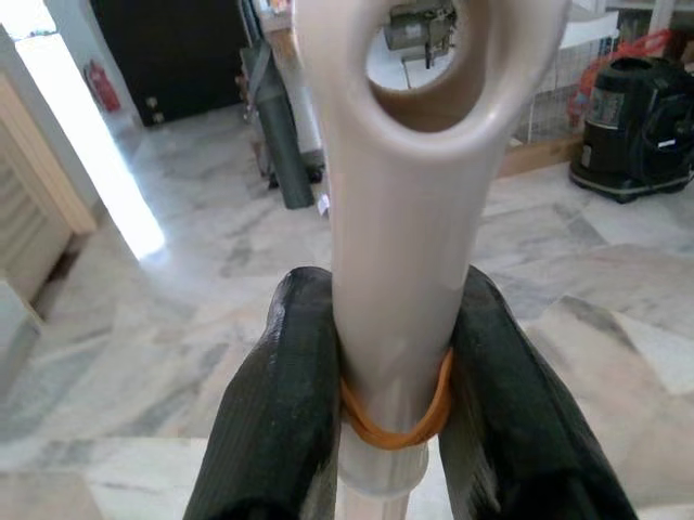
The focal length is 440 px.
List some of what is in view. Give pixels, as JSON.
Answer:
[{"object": "cream broom handle", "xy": [403, 250]}, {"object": "orange rubber band", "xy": [397, 439]}]

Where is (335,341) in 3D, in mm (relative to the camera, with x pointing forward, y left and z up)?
(72, 3, -14)

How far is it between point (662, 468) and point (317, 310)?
3.273 feet

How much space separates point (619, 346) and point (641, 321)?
0.101m

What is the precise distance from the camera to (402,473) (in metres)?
0.101

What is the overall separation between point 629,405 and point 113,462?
1084 mm

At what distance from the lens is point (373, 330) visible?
6.6 cm

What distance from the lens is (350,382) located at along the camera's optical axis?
7.4 centimetres

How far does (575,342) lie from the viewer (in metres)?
1.008

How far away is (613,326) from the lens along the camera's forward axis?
1027mm

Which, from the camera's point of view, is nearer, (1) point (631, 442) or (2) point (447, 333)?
(2) point (447, 333)

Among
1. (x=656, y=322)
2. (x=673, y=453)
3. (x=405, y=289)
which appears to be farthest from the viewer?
(x=656, y=322)

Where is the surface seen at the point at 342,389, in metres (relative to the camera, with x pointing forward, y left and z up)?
(0.072, 0.002, -0.021)

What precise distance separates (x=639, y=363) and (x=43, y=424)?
138.4 centimetres

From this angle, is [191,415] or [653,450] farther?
[191,415]

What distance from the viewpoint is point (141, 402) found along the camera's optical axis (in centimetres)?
108.1

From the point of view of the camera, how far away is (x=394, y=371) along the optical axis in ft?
0.230

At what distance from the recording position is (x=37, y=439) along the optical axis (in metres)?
1.041
